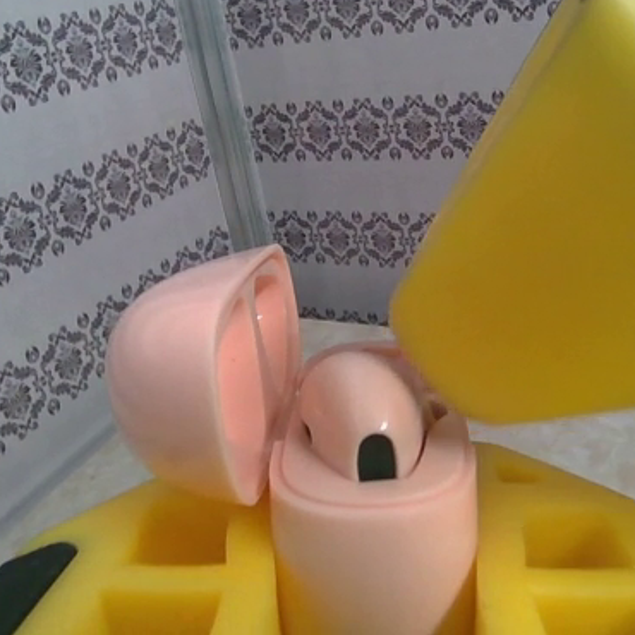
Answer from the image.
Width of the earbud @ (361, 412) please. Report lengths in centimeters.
That'd be about 1.1 cm.
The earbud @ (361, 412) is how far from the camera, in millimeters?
Looks like 63 mm.
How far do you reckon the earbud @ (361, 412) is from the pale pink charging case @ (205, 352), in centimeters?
Best guess: 1.6 cm.
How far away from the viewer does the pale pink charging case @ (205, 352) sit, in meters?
About 0.060 m.
